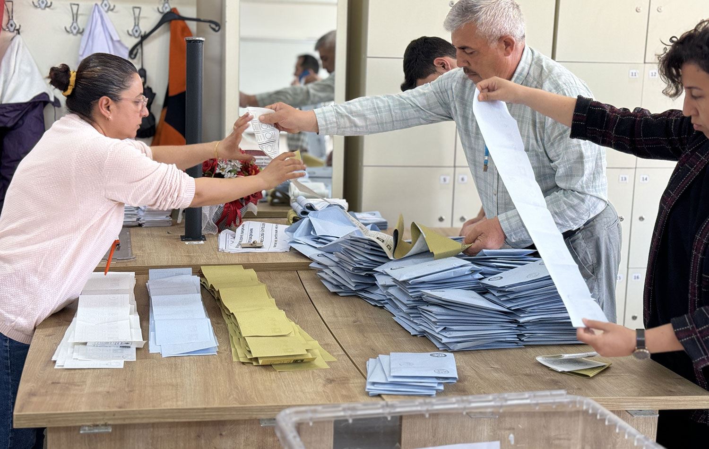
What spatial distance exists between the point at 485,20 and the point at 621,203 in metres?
2.30

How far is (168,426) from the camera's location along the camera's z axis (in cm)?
142

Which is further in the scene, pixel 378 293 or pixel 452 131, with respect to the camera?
pixel 452 131

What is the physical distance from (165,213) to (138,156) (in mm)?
1358

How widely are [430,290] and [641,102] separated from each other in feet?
9.08

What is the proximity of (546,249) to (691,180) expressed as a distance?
14.7 inches

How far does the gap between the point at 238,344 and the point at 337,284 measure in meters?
0.59

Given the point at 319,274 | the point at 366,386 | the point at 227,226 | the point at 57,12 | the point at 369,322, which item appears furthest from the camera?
the point at 57,12

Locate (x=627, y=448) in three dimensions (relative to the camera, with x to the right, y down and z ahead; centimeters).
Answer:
(44, 36, 116)

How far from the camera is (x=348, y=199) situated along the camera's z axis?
4301mm

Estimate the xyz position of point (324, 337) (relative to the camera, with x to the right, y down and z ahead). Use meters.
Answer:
(-0.08, 0.28, 1.82)

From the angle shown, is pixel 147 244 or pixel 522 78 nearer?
pixel 522 78

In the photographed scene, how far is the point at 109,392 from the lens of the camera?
56.0 inches

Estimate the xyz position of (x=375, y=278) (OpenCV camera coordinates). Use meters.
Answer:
(0.06, 0.16, 2.14)

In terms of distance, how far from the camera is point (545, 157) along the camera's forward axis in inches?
87.4

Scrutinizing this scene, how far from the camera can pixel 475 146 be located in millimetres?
2457

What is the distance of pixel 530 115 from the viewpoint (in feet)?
7.25

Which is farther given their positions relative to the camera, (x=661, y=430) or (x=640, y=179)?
(x=640, y=179)

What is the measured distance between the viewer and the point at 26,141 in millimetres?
3574

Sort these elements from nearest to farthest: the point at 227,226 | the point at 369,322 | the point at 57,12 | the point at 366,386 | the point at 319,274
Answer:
the point at 366,386, the point at 369,322, the point at 319,274, the point at 227,226, the point at 57,12

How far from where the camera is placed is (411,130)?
3877 millimetres

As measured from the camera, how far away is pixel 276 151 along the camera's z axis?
2.30 meters

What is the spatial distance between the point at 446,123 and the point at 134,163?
2354mm
